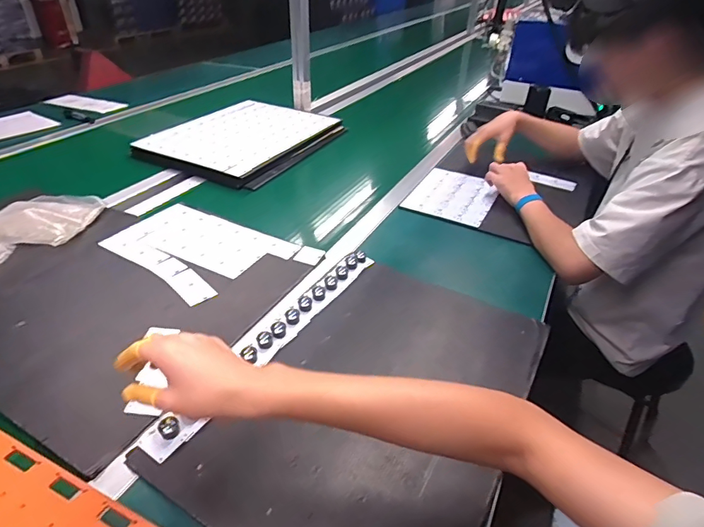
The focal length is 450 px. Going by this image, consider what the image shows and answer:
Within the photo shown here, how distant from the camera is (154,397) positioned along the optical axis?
0.415 metres

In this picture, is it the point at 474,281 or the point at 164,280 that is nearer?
the point at 164,280

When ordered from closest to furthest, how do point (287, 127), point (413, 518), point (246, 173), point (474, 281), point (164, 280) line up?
1. point (413, 518)
2. point (164, 280)
3. point (474, 281)
4. point (246, 173)
5. point (287, 127)

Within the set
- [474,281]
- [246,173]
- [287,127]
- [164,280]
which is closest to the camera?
[164,280]

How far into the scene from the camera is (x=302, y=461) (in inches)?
19.39

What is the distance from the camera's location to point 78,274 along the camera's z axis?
2.384 feet

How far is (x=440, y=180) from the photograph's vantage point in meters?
1.076

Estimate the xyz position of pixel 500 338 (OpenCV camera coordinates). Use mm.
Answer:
(214, 109, 648)

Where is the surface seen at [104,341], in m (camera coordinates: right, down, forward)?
(-0.346, 0.110, 0.627)

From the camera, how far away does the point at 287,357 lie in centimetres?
62.0

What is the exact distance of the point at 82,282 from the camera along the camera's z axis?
28.07 inches

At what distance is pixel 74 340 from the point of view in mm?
626

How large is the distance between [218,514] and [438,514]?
0.225 m

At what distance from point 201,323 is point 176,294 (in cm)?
8.0

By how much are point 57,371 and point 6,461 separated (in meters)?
0.168

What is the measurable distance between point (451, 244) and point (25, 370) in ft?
2.290

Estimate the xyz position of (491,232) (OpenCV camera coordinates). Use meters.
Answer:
(0.280, -0.061, 0.900)

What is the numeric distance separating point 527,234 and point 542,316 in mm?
225

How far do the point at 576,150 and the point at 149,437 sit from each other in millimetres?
1080

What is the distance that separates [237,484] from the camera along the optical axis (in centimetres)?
47.5

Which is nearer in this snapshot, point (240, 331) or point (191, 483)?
point (191, 483)

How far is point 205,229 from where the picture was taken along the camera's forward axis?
0.861 m

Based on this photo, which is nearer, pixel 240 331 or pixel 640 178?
pixel 240 331
